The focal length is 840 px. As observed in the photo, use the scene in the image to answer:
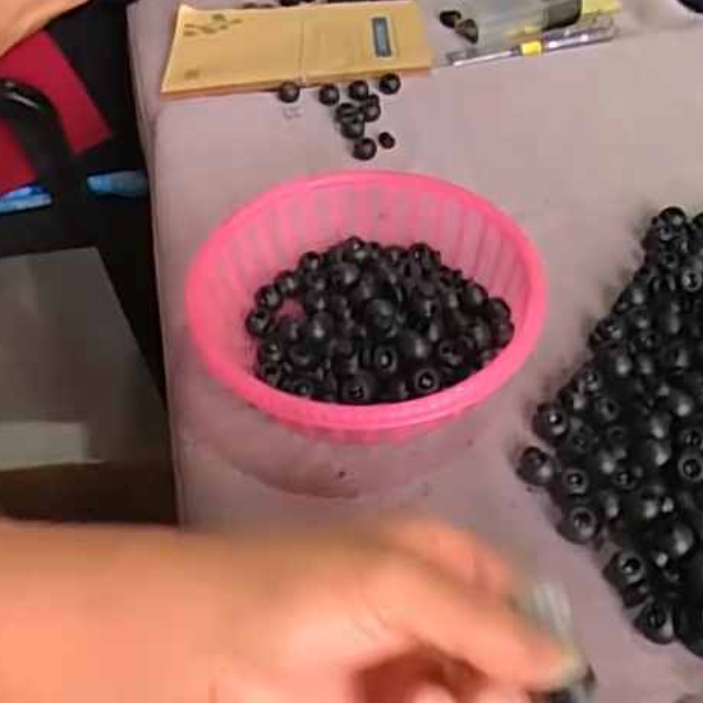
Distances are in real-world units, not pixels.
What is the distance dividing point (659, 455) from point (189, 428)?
0.220 meters

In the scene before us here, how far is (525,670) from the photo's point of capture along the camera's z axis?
0.241 m

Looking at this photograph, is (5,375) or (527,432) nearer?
(527,432)

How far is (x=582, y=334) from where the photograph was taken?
0.450 meters

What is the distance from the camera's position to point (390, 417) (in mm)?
360

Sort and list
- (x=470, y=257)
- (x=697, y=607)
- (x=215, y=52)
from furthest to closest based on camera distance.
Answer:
(x=215, y=52) > (x=470, y=257) > (x=697, y=607)

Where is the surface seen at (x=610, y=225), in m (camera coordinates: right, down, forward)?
(0.159, -0.077, 0.511)

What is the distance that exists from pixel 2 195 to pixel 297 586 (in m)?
0.761

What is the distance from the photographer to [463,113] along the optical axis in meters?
0.612

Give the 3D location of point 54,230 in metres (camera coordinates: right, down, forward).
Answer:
(-0.326, -0.134, 0.927)

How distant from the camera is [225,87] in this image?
25.39 inches

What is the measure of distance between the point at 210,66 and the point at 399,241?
277 mm

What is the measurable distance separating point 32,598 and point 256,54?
49.4 centimetres

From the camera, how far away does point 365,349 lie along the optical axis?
0.425m

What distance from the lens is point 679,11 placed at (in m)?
0.741

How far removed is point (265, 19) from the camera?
2.385 ft

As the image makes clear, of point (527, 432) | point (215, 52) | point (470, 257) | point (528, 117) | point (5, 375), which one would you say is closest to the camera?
point (527, 432)

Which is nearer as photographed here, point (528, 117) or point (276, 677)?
point (276, 677)

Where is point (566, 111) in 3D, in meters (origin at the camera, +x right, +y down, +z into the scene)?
(0.157, -0.175, 0.605)

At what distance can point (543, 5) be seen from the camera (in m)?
0.700

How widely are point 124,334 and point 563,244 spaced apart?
1.253 meters

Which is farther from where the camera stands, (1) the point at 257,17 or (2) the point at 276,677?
(1) the point at 257,17

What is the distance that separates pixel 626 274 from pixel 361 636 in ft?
0.995
